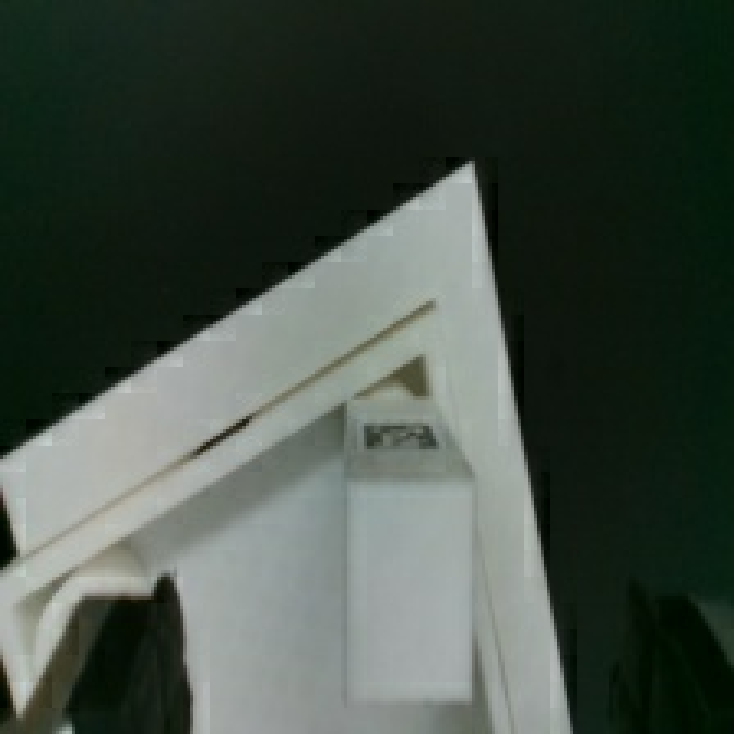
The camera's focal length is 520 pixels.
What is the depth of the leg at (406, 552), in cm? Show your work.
Actual size ≈ 2.8 cm
Opposite edges: (348, 552), (473, 552)
Apparent size = 473 - 348 = 125 px
Distance = focal length × actual size / apparent size = 520 × 2.8 / 125 = 11.6 cm
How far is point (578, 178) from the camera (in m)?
0.206
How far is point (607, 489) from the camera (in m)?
0.215
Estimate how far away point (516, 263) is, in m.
0.207
